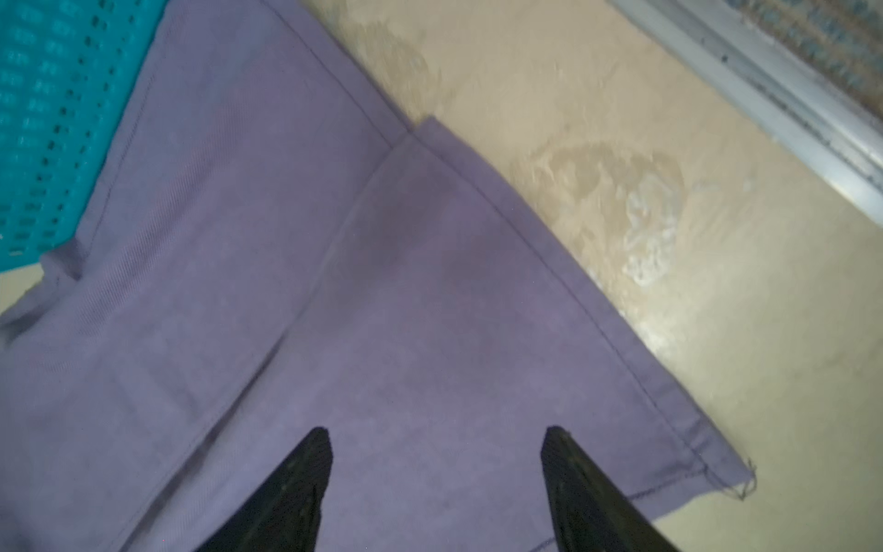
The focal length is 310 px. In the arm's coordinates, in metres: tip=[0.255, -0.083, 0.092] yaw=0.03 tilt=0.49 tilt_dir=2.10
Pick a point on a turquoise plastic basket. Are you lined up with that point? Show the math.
Turquoise plastic basket: pixel (71, 47)
Where the gripper would land: (473, 365)
Gap right in the picture ≈ -0.216 m
Gap up in the picture ≈ 0.162 m
Picture right, in the arm's axes = (cos(yaw), sin(yaw)) = (cos(0.03), sin(0.03)) = (1.000, 0.030)
Picture up, in the arm's axes = (-sin(yaw), cos(yaw)) = (-0.030, 1.000)
Move = gap right × picture right + gap up × picture up = -0.216 × (1.000, 0.030) + 0.162 × (-0.030, 1.000) = (-0.221, 0.156) m
Goal = tip + move = (0.255, -0.083) + (-0.221, 0.156) = (0.034, 0.073) m
Length of the move = √((-0.221)² + 0.156²) = 0.271 m
Lined up (within 0.02 m)? 0.271 ≥ 0.02, so no
